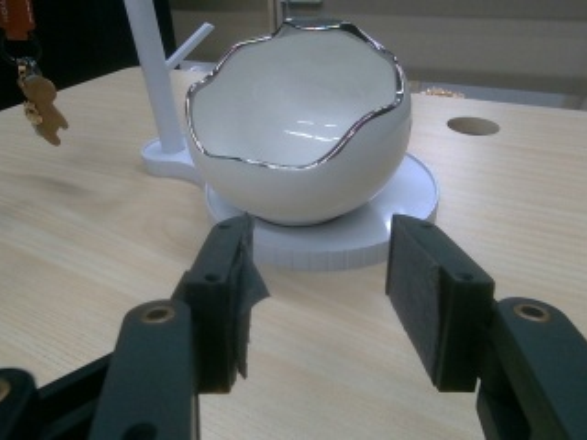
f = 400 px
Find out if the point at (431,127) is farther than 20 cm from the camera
yes
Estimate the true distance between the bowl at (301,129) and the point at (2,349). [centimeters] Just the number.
21.9
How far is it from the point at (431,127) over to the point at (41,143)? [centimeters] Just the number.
40.0
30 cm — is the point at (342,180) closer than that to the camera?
yes
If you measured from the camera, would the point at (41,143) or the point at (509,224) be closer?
point at (509,224)
